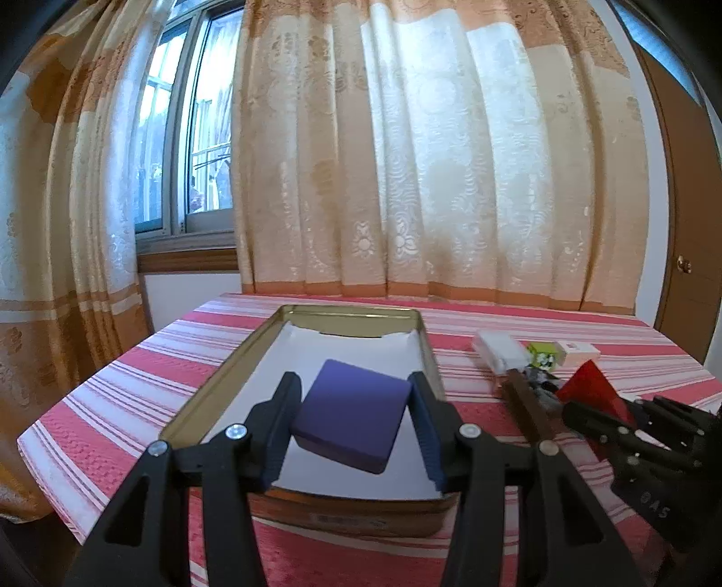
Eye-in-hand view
Input: Quick one: depth of pixel 418,524?
a. 0.029 metres b. 0.059 metres c. 0.120 metres d. 0.246 metres
Output: c.
Input: Tell me which of pixel 361,295 and pixel 200,198 is more distant from the lens.
a. pixel 200,198 b. pixel 361,295
Output: a.
Input: What's the distance from my viewpoint to pixel 318,351?
a. 0.356 metres b. 0.162 metres
Output: a.
Input: What's the range from the camera to pixel 153,235?
a. 0.251 metres b. 0.148 metres c. 0.426 metres d. 0.722 metres
Output: d.
Input: Of pixel 560,185 and pixel 235,402, which one is farther from the camera?
a. pixel 235,402 b. pixel 560,185
Output: b.
Input: How far is pixel 318,351 located from pixel 418,524?
a. 0.054 metres b. 0.154 metres c. 0.091 metres d. 0.259 metres
Output: d.
